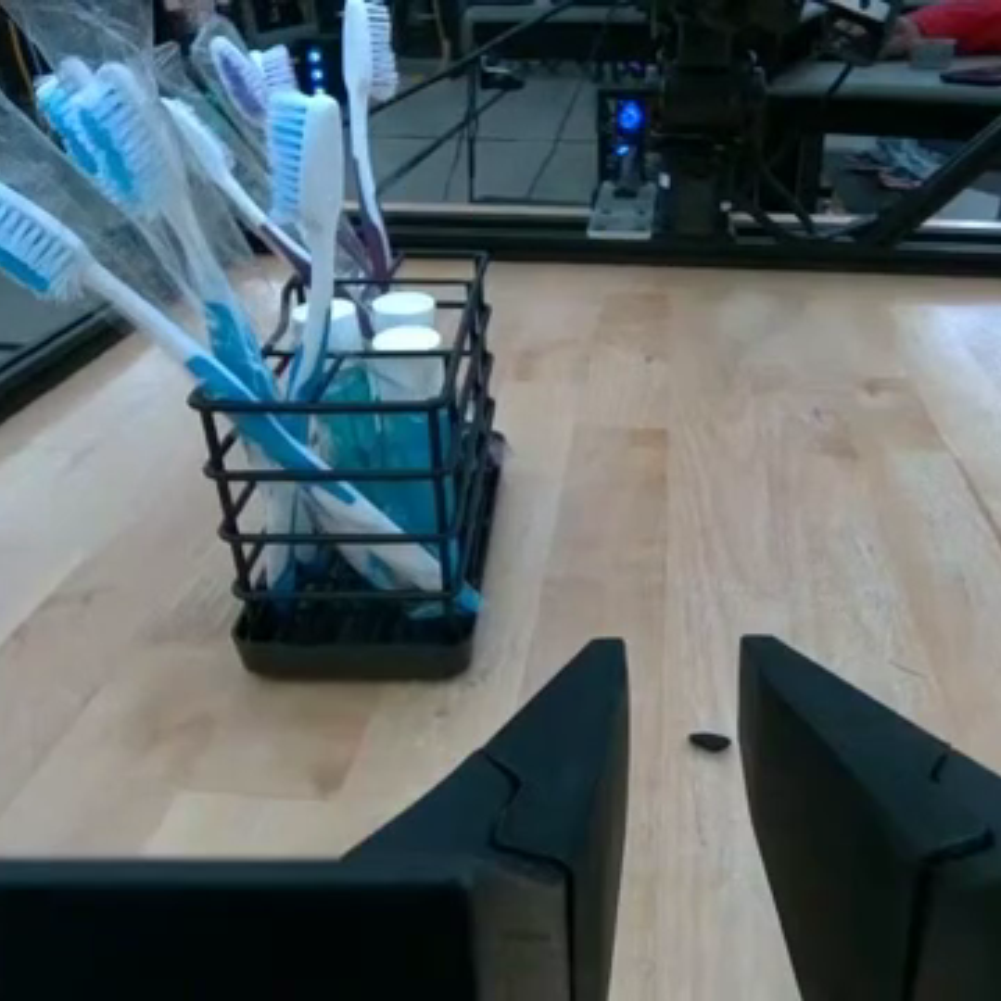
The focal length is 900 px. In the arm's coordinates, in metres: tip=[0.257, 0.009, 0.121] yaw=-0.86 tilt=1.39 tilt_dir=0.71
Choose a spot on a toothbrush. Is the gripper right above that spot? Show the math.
Toothbrush: pixel (6, 226)
Spot straight below the gripper: below the image
Gap right in the image ≈ -0.153 m
Gap up in the image ≈ 0.138 m
Image right, in the arm's axes = (cos(yaw), sin(yaw)) = (cos(-0.86), sin(-0.86)) = (0.652, -0.758)
Image up, in the arm's axes = (-sin(yaw), cos(yaw)) = (0.758, 0.652)
Move = gap right × image right + gap up × image up = -0.153 × (0.652, -0.758) + 0.138 × (0.758, 0.652) = (0.005, 0.206) m
New position = tip + move = (0.257, 0.009) + (0.005, 0.206) = (0.262, 0.215) m
Distance to move = √(0.005² + 0.206²) = 0.206 m
Lined up (within 0.02 m)? 0.206 ≥ 0.02, so no
